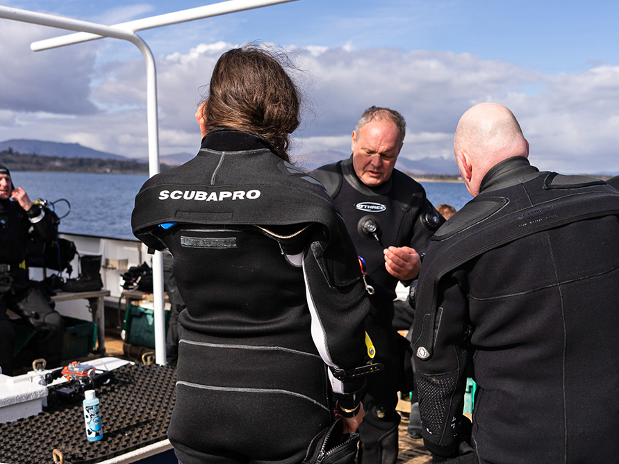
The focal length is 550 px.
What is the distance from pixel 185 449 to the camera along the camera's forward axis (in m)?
1.58

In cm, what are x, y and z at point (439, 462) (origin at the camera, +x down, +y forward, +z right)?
(77, 184, 44)

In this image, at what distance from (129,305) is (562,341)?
5515mm

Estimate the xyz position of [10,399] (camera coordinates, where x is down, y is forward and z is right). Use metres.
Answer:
(0.78, 2.59, -1.39)

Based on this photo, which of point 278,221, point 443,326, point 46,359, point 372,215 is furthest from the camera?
point 46,359

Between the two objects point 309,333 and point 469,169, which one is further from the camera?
point 469,169

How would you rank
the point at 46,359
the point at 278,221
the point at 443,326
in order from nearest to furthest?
the point at 278,221, the point at 443,326, the point at 46,359

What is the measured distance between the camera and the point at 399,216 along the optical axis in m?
3.04

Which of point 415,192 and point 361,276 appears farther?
point 415,192

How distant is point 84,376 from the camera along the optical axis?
2977 millimetres

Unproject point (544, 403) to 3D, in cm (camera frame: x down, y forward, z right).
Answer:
(48, 154, 66)

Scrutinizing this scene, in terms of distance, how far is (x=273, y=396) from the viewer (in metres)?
1.49

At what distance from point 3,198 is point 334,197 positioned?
409 cm

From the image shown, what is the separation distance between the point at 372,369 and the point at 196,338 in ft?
1.69

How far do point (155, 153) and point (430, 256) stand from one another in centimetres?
254

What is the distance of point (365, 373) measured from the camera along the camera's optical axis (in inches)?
63.0

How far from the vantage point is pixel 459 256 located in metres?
1.57

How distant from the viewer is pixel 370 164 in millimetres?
3000

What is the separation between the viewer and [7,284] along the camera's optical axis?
559 centimetres

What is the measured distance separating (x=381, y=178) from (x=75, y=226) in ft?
175

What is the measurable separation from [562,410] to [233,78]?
132cm

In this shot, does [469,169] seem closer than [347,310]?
No

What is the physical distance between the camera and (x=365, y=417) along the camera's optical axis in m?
3.00
